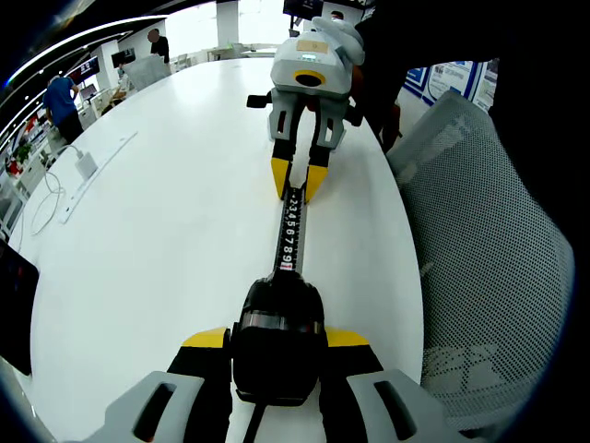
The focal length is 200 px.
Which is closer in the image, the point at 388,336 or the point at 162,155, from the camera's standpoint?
the point at 388,336

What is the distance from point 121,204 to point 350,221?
13.05 inches

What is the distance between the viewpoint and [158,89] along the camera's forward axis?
62.4cm

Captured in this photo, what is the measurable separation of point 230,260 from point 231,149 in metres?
0.198

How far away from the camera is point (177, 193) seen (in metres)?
0.235

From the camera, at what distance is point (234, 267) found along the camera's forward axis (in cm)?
18.6

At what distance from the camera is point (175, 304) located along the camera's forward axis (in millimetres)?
159

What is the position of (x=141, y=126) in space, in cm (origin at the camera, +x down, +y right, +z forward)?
(-29.2, -39.3, 37.0)

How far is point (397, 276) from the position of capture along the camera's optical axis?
0.622 feet

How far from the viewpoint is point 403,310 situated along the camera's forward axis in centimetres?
16.8

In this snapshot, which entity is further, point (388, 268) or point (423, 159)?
point (423, 159)

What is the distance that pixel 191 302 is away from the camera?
16.3 cm

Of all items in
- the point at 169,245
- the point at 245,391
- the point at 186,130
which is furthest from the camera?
the point at 186,130

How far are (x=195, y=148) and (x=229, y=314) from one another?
28.0cm

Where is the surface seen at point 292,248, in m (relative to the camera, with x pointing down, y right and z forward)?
(0.015, 0.008, 0.196)

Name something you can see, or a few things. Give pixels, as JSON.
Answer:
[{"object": "mesh chair", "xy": [489, 268]}]

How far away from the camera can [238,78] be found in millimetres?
604

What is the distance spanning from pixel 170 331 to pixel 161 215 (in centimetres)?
14.3
